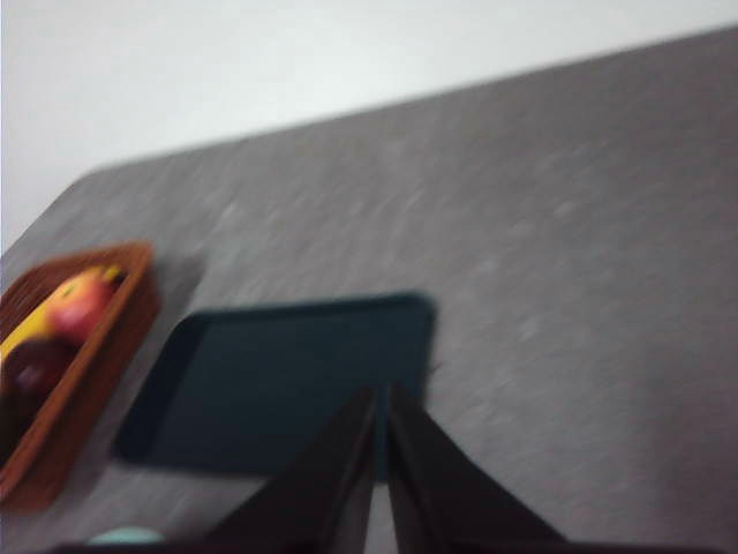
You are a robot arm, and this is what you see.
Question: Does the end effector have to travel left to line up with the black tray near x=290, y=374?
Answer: yes

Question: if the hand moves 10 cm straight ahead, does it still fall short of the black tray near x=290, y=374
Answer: yes

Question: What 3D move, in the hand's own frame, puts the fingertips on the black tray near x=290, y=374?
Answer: 7.3 cm to the left, 16.0 cm down, 26.7 cm forward

